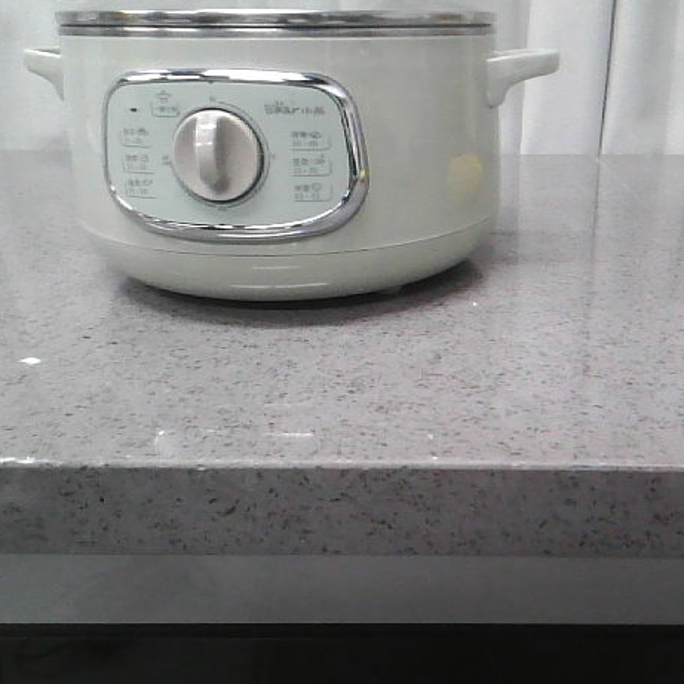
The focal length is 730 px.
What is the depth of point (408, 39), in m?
0.33
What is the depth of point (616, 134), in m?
0.82
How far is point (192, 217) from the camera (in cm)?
32.9
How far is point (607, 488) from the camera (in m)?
0.25
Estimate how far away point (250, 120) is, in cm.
31.5
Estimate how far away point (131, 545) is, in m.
0.27
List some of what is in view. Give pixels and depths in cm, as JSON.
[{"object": "white curtain", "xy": [629, 77], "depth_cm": 80.1}, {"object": "pale green electric cooking pot", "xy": [226, 155], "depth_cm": 31.6}]
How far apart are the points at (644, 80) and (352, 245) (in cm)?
58.6
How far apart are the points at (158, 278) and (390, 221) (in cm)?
12.0
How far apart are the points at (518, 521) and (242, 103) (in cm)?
20.9
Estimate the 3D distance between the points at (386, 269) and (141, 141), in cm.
12.5
